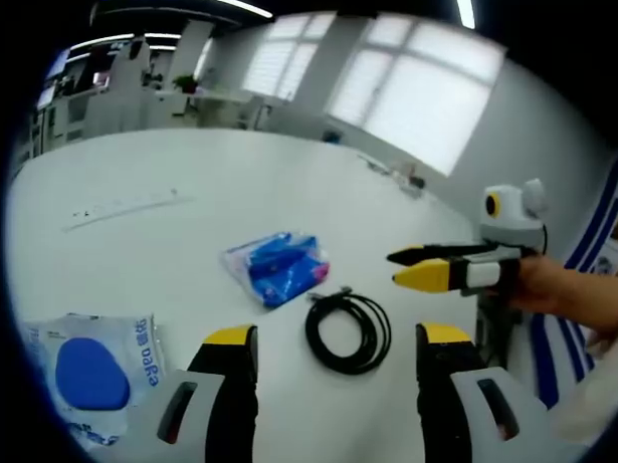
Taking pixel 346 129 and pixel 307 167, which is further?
pixel 346 129

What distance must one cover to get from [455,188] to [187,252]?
220.4 cm

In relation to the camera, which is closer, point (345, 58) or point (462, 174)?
point (462, 174)

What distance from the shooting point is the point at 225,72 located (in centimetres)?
367.0

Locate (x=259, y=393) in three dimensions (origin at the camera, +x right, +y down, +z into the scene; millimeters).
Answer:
(-52, 152, 156)

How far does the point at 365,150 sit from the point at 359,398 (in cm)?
242.0

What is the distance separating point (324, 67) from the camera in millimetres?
2288

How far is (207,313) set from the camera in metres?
0.208

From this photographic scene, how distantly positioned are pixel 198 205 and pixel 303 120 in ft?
5.322

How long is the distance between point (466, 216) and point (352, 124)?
5.407ft

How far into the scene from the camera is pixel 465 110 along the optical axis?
1.430 m

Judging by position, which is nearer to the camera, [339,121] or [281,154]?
[281,154]

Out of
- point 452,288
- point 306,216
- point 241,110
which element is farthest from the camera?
point 241,110

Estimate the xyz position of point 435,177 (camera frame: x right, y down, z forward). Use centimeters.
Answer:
(125.3, -55.8, 182.2)

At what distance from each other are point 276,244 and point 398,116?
2251 millimetres

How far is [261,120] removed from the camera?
2.531m

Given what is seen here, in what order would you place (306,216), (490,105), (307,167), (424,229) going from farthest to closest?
(490,105), (307,167), (424,229), (306,216)

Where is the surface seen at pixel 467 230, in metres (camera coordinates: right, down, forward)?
(0.920, -0.012, 0.996)

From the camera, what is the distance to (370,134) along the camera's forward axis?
2.160m

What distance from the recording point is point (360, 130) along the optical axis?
2.224 meters

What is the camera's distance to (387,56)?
1.747 m

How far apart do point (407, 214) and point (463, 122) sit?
169.8 centimetres

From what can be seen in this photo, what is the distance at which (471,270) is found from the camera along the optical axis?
5.58 inches
